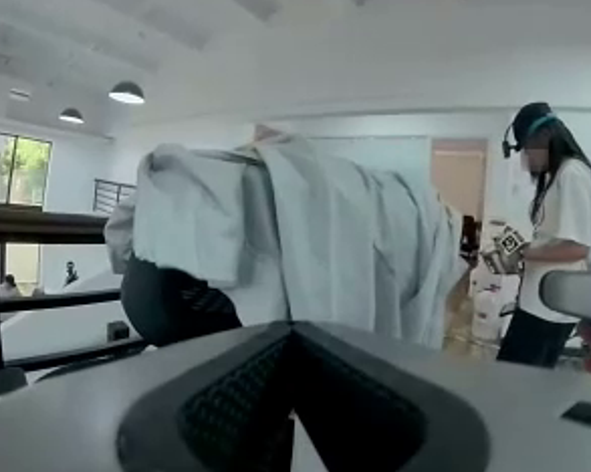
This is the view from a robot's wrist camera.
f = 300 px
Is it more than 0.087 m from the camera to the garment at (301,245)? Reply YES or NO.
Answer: YES
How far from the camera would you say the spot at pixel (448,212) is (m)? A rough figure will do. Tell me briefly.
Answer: Estimated at 0.30 m.
